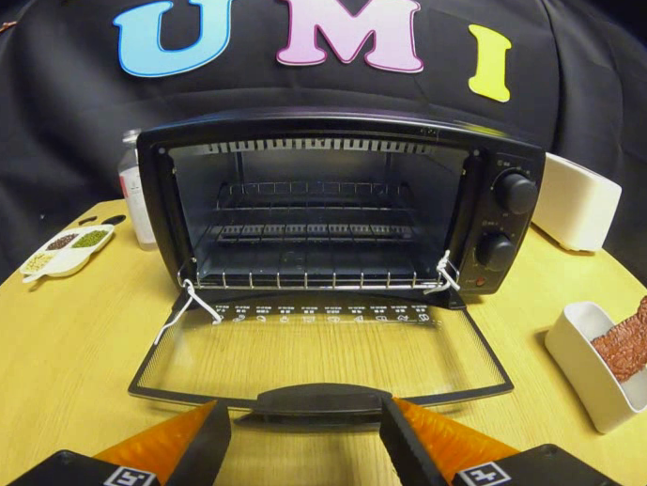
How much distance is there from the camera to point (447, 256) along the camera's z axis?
0.859ft

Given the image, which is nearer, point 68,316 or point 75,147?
point 68,316

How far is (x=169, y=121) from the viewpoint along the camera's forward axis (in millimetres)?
606

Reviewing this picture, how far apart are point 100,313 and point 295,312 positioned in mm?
234

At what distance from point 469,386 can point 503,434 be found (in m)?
0.058

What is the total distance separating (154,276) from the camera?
34.9 centimetres

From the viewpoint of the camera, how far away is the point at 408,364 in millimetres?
228

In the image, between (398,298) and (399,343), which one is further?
(398,298)

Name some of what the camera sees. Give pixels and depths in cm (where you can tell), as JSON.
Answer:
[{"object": "black toaster oven", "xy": [341, 203]}, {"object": "small bottle", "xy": [134, 195], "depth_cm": 35.3}, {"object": "white rectangular dish", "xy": [589, 373]}, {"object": "white box-shaped appliance", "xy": [576, 203]}, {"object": "wire rack", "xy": [313, 279]}, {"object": "wooden table", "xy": [23, 373]}]

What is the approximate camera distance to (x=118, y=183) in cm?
63.9

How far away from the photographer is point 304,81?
0.621 meters

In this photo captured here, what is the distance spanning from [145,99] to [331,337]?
716mm

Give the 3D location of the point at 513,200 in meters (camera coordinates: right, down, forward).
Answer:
(0.154, -0.045, 0.215)

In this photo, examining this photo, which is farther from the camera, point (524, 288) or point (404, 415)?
point (524, 288)

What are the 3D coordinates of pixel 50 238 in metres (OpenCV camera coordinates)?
(-0.777, -0.053, 0.624)

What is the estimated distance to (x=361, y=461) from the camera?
14.9cm

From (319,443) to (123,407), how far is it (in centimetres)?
16.2

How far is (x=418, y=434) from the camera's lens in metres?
0.096
